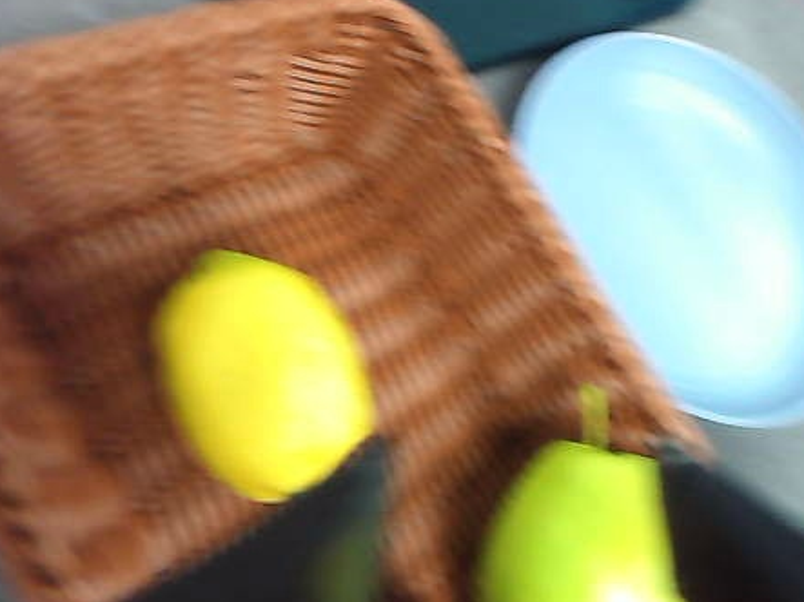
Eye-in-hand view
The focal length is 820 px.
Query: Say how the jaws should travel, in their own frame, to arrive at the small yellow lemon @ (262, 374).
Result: 7.5 cm left, 3.3 cm down, 9.9 cm forward
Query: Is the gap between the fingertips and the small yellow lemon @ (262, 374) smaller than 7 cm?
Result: no
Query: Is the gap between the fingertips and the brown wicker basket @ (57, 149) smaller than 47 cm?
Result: yes
